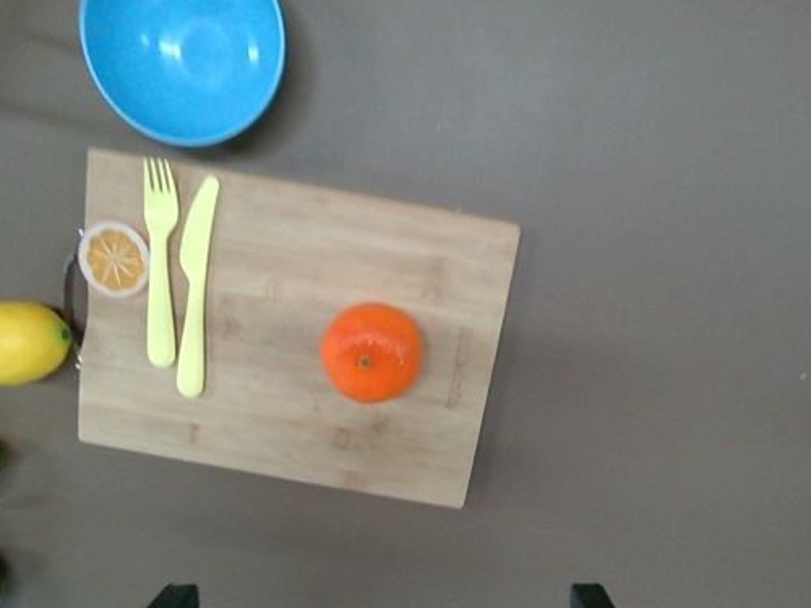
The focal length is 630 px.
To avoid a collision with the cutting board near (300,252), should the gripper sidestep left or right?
Right.
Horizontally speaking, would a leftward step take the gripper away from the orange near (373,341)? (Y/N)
N.
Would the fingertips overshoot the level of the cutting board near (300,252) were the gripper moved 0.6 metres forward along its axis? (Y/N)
Y.
